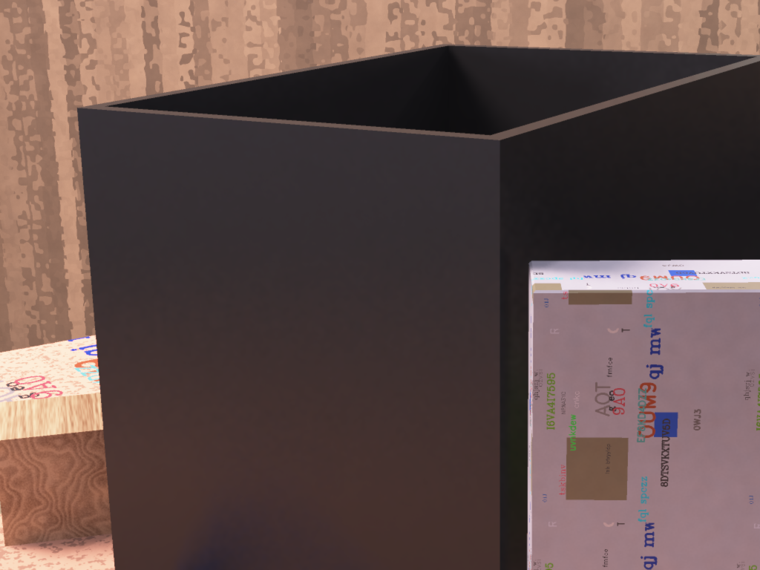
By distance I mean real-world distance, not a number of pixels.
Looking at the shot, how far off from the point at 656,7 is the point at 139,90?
1206 millimetres

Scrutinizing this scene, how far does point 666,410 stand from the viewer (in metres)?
0.450

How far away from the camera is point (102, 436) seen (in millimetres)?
665

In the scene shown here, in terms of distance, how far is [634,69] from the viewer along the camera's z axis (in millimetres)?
739

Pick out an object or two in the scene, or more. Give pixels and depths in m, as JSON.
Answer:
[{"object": "block", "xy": [53, 470], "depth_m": 0.664}]

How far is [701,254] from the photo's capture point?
64.4 cm

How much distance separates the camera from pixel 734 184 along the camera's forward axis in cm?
67.1

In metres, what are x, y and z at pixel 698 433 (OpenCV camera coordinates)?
(0.106, 0.049, 0.451)

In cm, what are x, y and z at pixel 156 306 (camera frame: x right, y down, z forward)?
(-9.3, 0.9, 57.0)

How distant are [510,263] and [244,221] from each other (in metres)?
0.113

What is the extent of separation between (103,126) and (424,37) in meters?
2.545

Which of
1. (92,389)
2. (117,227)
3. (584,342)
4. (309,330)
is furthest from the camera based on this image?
(92,389)

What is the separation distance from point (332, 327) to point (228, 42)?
270.3 centimetres

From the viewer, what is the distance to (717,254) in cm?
66.3

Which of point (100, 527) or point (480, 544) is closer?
point (480, 544)

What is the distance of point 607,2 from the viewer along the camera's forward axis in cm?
295.4

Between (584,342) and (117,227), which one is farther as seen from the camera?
(117,227)

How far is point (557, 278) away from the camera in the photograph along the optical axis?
0.457 metres
